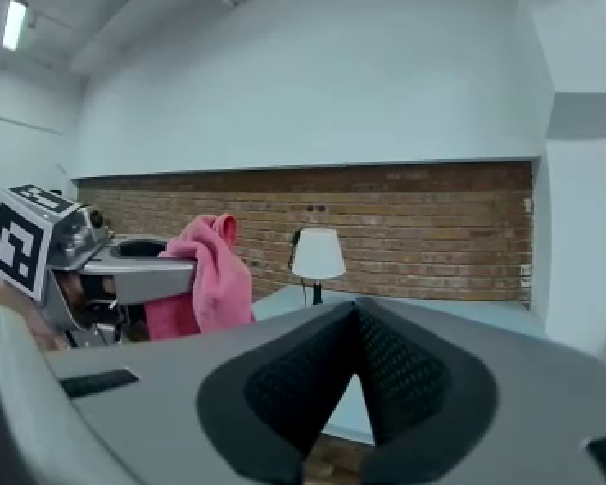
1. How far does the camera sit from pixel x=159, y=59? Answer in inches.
69.9 inches
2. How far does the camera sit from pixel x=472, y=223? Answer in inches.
36.9 inches
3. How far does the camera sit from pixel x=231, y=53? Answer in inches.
52.4 inches
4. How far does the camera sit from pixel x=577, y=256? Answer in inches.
23.5 inches
